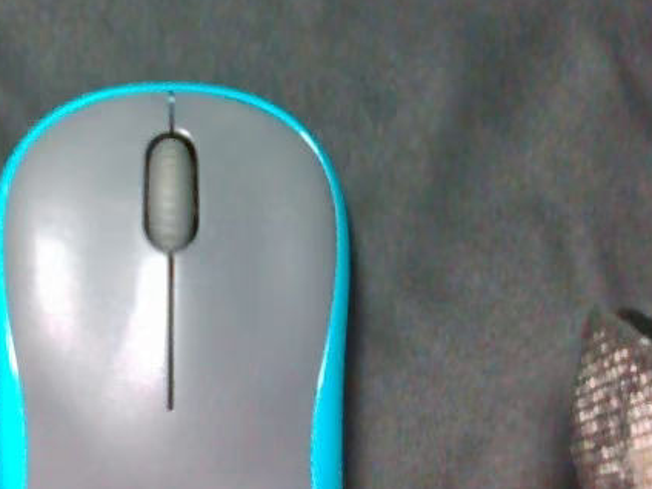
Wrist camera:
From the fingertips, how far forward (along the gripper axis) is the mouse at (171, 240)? 2.2 cm
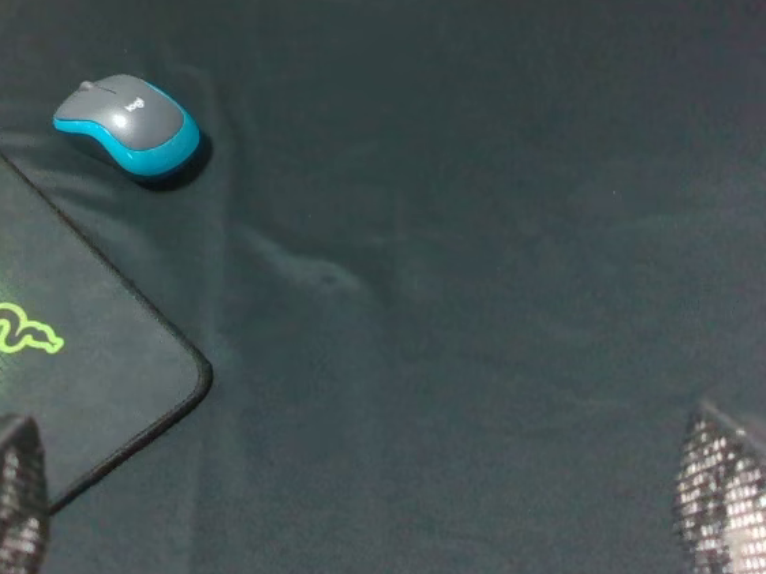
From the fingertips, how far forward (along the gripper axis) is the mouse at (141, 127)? 35.9 cm
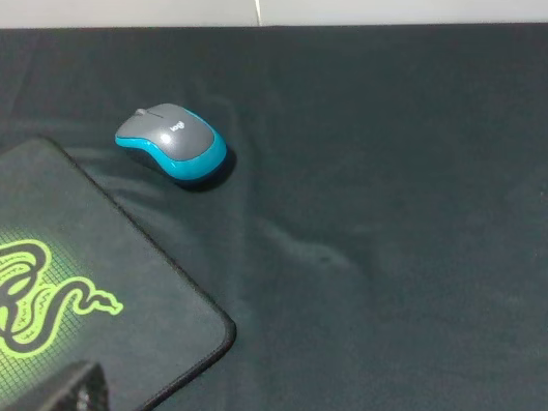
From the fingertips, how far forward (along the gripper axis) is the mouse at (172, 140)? 36.0 cm
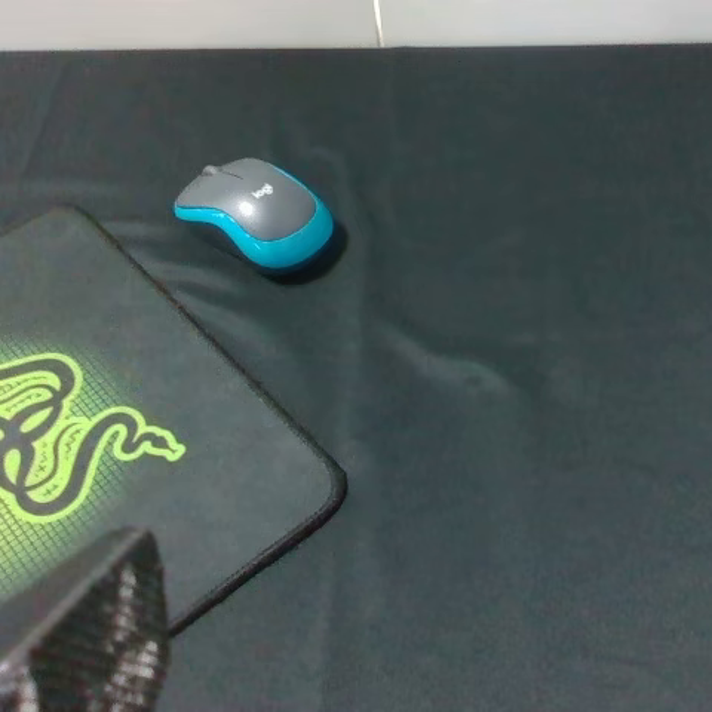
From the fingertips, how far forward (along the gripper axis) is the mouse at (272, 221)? 35.8 cm
